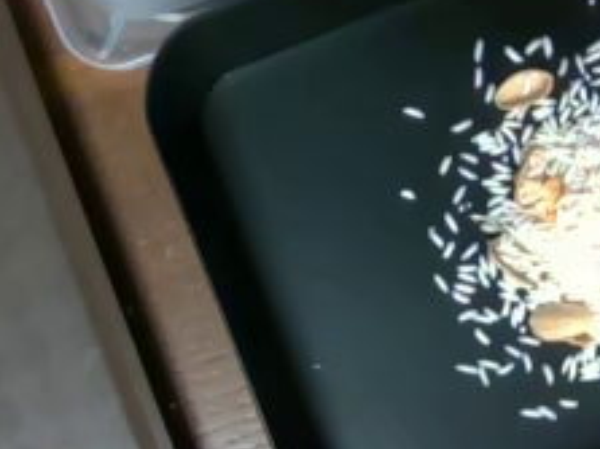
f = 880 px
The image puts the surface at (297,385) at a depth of 0.280 m.
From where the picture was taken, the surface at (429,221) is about 0.278 m away.
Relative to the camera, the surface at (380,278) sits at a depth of 0.279 m.
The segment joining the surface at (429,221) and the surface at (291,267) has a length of 0.046 m.
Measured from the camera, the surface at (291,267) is 0.280 m away.
